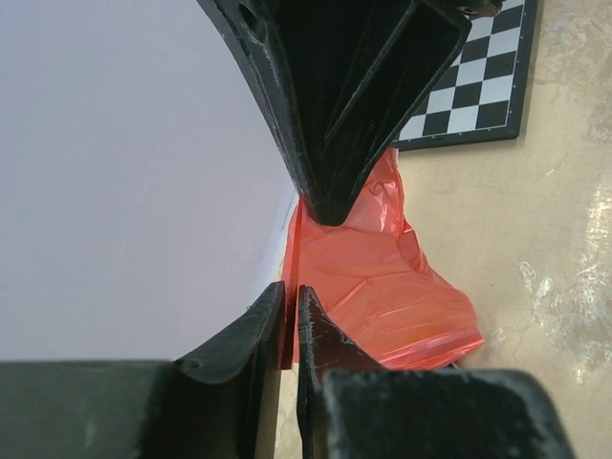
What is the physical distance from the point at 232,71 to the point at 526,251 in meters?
0.489

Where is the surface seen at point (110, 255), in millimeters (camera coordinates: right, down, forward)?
(-264, 30, 484)

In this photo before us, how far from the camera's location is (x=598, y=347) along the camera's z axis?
1.091 feet

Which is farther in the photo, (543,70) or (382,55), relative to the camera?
(543,70)

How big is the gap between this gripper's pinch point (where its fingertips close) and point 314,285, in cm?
2.3

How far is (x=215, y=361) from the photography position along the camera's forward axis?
0.249 ft

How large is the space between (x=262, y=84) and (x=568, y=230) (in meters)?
0.386

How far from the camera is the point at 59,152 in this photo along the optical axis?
43.5cm

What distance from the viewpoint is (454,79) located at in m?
0.505

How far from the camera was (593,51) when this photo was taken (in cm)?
42.0

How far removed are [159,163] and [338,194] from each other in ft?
1.475

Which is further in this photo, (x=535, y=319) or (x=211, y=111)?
(x=211, y=111)

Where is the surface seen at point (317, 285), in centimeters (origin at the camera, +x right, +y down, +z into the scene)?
(0.3, 2.4, 17.1)

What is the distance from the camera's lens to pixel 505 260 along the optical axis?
408mm

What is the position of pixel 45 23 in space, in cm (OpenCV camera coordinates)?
(-30.0, -23.5, 41.6)

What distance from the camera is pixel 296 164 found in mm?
127

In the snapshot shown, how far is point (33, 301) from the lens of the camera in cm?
43.0

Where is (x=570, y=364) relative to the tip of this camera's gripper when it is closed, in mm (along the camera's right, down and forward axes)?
(247, 98, 193)

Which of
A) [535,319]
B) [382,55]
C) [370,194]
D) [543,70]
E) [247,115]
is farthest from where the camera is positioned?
[247,115]

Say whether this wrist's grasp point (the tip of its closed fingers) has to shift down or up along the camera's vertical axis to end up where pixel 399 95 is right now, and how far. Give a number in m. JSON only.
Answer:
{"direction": "up", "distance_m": 0.070}

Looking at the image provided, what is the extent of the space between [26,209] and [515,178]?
0.562 m

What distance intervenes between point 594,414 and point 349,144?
0.354 m

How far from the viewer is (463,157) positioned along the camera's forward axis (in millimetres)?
482

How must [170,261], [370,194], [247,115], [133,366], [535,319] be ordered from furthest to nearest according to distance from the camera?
[247,115], [170,261], [535,319], [370,194], [133,366]

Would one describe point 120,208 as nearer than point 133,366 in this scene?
No

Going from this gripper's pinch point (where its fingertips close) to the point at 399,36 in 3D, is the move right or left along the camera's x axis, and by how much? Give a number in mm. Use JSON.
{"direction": "right", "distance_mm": 34}

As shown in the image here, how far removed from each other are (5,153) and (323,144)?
0.440 m
